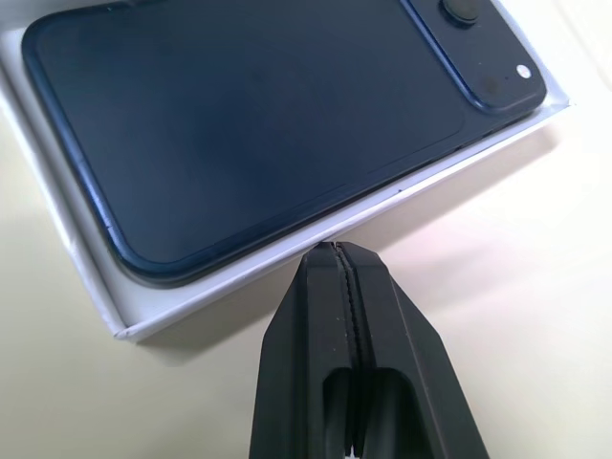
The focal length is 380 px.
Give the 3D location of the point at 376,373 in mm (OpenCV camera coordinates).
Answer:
(12, 22, 58)

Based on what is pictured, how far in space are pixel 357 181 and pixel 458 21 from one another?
0.287 feet

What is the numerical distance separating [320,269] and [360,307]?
0.044 ft

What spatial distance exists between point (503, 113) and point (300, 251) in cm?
10.0

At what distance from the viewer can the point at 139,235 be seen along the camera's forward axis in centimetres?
9.2

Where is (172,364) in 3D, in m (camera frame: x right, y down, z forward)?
(-0.035, 0.037, 0.101)

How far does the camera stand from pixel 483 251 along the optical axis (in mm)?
147

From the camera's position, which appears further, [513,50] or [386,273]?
[513,50]

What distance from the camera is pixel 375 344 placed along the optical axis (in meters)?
0.060

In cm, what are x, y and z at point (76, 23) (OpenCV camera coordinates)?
(-6.2, -5.7, 10.3)

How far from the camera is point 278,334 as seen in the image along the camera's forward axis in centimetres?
6.6

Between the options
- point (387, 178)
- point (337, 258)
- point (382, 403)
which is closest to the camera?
point (382, 403)

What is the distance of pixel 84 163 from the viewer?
9.3cm

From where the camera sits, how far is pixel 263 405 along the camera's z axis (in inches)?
2.21

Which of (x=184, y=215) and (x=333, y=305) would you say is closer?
(x=333, y=305)

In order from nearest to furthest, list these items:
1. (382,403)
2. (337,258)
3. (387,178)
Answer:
(382,403) < (337,258) < (387,178)

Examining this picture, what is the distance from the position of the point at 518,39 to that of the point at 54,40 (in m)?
0.171

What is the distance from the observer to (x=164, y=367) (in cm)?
10.1

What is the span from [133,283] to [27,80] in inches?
2.39

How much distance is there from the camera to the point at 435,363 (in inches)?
2.46

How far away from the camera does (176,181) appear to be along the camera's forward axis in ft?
0.317

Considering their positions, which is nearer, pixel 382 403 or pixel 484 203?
pixel 382 403

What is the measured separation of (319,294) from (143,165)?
58 millimetres
